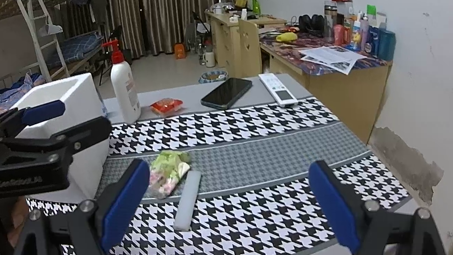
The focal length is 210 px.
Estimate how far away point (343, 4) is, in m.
0.973
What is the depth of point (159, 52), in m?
3.622
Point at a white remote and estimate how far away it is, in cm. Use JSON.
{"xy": [278, 91], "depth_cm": 51.7}
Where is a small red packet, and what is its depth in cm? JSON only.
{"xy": [165, 106], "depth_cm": 47.1}
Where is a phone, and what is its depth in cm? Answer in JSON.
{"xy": [228, 92], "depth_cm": 53.5}
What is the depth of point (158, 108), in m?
0.479
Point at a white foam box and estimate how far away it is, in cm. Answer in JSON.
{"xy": [77, 91], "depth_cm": 27.2}
